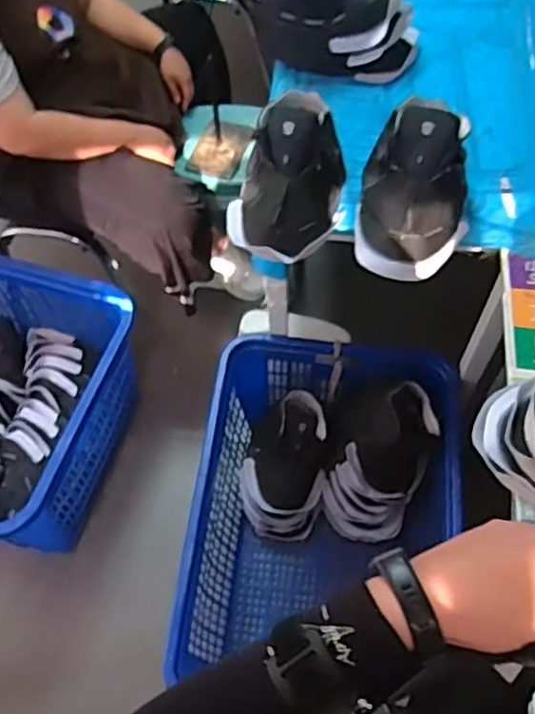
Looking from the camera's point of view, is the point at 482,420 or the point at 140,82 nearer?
the point at 482,420

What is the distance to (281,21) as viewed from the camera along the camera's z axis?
1.204 m

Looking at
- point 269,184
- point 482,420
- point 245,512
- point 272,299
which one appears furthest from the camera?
point 245,512

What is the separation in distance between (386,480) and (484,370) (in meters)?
0.328

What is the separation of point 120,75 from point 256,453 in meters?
0.937

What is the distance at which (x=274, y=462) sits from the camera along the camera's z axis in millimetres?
1476

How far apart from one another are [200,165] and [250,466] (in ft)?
2.428

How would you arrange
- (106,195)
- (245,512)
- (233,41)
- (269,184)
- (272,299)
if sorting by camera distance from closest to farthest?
1. (269,184)
2. (272,299)
3. (106,195)
4. (245,512)
5. (233,41)

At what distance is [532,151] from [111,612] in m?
1.348

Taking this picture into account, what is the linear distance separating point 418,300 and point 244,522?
0.704 metres

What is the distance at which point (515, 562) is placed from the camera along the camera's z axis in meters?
0.370

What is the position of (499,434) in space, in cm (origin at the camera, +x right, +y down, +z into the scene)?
(31.0, 10.4, 86.3)

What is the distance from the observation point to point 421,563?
38.2cm

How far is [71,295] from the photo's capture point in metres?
1.580

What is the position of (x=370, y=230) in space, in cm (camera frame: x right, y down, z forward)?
(16.9, -20.8, 107.0)

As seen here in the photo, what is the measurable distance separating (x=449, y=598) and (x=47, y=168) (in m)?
1.341

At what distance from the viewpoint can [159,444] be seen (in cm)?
178.3

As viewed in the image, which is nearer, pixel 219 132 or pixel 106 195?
pixel 106 195

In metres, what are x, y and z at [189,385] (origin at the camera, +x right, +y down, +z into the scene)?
(-0.219, 0.080, 1.829)

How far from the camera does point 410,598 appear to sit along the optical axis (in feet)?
1.167

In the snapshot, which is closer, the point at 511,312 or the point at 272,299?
the point at 511,312

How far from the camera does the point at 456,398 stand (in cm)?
136.3

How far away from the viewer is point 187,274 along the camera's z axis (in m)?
1.462
